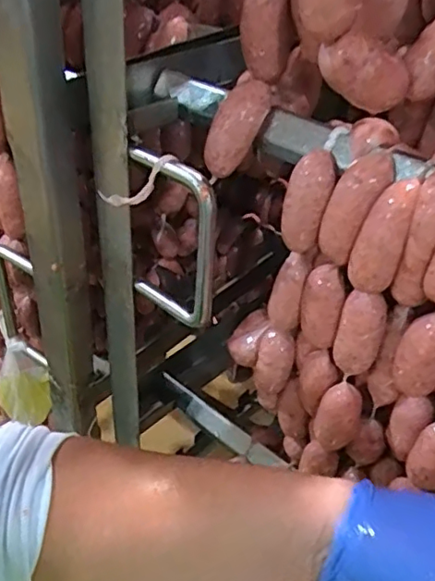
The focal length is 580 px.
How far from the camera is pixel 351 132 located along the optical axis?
1.225 ft

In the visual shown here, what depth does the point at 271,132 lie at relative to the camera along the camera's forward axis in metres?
0.412

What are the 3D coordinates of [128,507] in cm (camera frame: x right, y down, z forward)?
(-4.7, 11.5, 30.2)

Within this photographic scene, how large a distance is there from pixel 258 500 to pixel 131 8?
0.522 metres

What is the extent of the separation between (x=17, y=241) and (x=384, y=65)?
40.2 centimetres

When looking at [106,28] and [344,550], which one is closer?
[344,550]

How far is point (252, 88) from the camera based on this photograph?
400 millimetres

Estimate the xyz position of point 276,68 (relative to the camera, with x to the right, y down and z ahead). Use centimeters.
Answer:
(3.8, -14.7, 39.8)

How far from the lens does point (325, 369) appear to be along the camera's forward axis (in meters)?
0.435

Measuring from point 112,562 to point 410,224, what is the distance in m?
0.248

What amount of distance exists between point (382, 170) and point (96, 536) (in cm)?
26.1

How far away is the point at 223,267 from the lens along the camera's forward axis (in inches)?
37.78

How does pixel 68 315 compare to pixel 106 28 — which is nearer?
pixel 106 28

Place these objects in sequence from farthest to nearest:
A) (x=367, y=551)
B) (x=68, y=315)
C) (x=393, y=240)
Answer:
1. (x=68, y=315)
2. (x=393, y=240)
3. (x=367, y=551)

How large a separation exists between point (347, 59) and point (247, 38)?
8.7 cm

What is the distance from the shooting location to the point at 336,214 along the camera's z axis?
36.8 centimetres

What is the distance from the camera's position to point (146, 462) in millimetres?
324

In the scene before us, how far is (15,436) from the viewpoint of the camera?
1.040ft

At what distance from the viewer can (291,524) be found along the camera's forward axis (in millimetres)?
314

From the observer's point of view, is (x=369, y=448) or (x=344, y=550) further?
(x=369, y=448)

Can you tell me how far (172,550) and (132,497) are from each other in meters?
0.035

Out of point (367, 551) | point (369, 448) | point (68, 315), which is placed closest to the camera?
point (367, 551)

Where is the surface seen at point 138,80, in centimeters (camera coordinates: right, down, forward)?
(-6.1, -16.0, 45.0)
